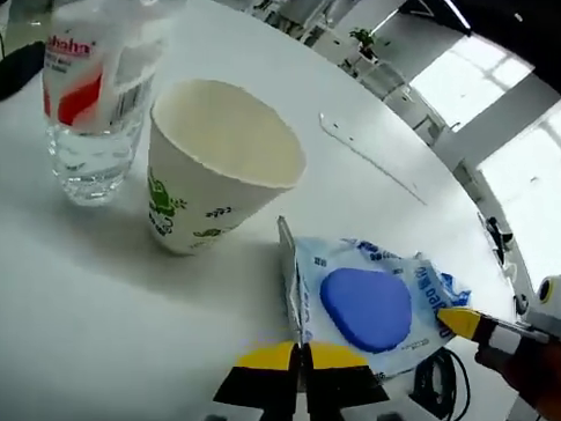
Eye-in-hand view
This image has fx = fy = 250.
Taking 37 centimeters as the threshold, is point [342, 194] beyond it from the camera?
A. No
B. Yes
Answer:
A.
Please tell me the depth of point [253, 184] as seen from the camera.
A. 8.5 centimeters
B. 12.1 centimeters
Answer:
A.
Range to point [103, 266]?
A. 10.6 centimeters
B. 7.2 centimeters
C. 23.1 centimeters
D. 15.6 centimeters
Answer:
A.
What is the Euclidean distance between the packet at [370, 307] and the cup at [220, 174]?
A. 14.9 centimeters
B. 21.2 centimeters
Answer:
A.
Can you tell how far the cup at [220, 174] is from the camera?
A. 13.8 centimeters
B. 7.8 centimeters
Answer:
B.
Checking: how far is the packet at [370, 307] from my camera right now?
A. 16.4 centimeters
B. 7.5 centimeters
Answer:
A.
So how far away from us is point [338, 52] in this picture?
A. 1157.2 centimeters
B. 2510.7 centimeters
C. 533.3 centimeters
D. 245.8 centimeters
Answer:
D.
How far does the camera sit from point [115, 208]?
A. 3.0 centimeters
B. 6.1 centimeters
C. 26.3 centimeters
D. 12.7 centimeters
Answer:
D.
